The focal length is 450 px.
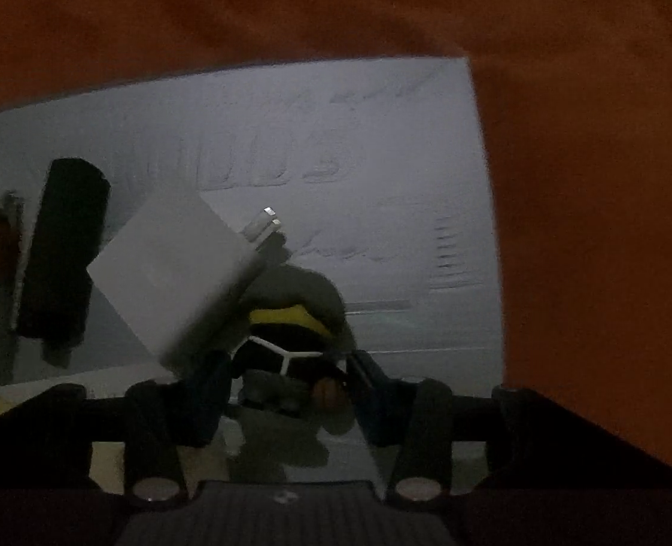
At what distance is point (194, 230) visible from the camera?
0.522ft

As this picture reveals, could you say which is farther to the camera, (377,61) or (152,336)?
(377,61)

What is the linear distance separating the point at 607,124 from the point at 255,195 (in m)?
0.205

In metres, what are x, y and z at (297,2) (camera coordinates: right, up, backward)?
(-0.021, 0.169, -0.241)

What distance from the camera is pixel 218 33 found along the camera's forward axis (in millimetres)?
239

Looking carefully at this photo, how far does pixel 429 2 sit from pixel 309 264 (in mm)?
188

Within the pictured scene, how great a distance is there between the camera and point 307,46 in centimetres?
23.3

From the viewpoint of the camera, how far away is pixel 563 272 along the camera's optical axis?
0.204m

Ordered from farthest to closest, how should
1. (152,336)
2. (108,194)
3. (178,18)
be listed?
(178,18)
(108,194)
(152,336)

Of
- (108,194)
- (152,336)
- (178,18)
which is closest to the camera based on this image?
(152,336)

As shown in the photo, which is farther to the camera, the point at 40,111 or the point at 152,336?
the point at 40,111

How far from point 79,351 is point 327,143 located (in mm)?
149

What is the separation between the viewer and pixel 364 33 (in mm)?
233

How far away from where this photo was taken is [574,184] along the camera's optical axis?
0.211 metres

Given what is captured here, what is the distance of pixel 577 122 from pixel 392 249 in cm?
14.5

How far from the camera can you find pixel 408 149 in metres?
0.186

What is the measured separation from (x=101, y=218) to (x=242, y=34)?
0.461 ft

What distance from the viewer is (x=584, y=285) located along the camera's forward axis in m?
0.202

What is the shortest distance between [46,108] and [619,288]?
335 mm

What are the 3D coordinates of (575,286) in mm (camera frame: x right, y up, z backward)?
(122, -7, -202)

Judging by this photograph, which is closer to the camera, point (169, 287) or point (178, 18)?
point (169, 287)

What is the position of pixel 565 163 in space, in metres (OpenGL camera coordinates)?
(0.125, 0.058, -0.213)

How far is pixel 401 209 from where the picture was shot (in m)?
0.181
